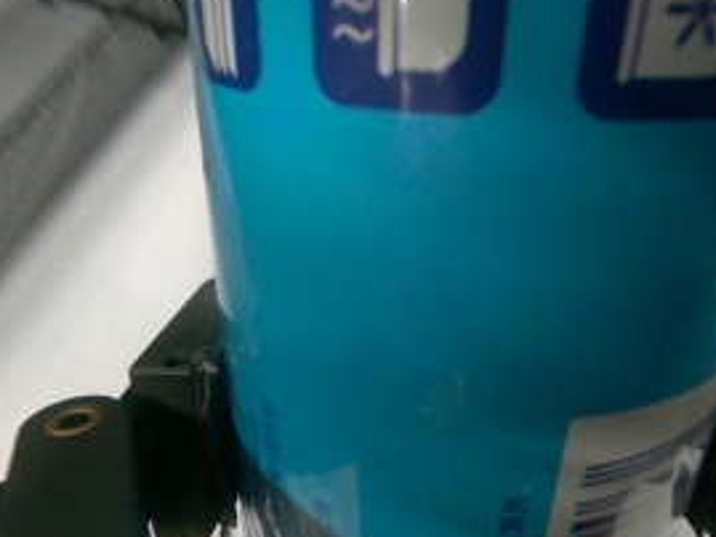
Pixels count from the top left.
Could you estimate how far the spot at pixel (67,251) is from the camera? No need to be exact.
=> The spot at pixel (67,251) sits about 0.30 metres away.
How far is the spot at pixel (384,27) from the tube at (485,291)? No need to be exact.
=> 0.02 metres
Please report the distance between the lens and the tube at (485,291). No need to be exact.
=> Approximately 0.05 metres.
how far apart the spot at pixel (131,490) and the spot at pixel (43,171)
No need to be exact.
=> About 0.28 metres apart.
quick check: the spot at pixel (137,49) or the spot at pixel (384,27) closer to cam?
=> That would be the spot at pixel (384,27).
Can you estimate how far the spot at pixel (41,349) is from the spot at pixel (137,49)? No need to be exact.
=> ~0.16 metres
